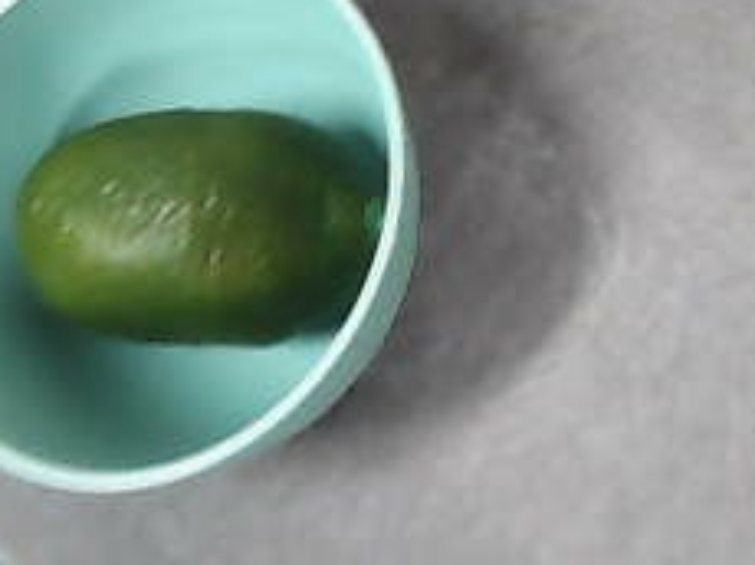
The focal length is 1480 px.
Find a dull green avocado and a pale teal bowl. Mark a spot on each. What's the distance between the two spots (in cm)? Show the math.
Dull green avocado: pixel (178, 225), depth ≈ 30.3 cm
Pale teal bowl: pixel (172, 18), depth ≈ 34.1 cm
Gap in the image plane ≈ 4.9 cm
Depth gap = 34.1 - 30.3 = 3.8 cm
Total distance = √(gap in the image plane² + depth gap²) = √(4.9² + 3.8²) = 6.2 cm
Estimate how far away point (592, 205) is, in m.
0.329
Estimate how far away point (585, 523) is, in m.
0.311
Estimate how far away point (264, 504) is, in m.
0.338
